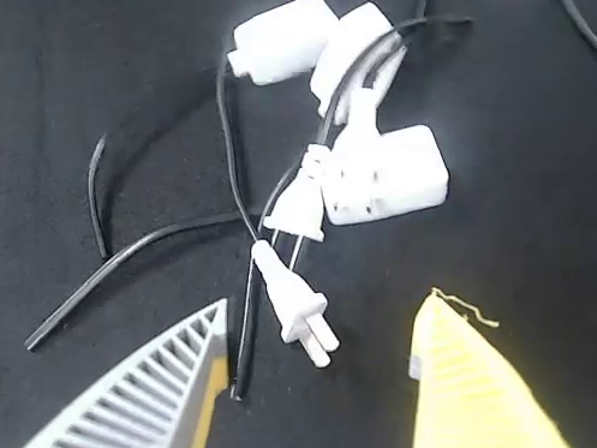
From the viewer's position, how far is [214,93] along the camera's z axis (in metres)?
0.25

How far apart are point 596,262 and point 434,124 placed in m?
0.08

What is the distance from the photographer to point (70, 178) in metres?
0.23

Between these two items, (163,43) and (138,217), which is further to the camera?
(163,43)

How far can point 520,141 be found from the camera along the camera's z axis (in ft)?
0.76

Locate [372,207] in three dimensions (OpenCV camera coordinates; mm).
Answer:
(29, -7, 218)

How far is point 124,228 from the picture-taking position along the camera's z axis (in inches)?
8.64

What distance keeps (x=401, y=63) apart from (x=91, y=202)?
149mm

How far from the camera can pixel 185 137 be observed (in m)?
0.24

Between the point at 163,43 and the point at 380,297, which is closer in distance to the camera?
the point at 380,297

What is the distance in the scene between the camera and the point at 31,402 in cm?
19.4

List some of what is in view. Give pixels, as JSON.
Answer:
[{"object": "blocky white outlet socket", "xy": [387, 173]}]

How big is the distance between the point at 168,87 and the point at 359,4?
10.0cm

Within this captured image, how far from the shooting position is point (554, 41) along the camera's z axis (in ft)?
0.82

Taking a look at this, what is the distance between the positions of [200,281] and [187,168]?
0.05 meters

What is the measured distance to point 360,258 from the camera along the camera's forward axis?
214 millimetres

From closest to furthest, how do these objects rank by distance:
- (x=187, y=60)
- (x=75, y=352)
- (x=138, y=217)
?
(x=75, y=352), (x=138, y=217), (x=187, y=60)

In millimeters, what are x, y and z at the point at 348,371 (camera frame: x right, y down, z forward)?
(18, 53, 197)
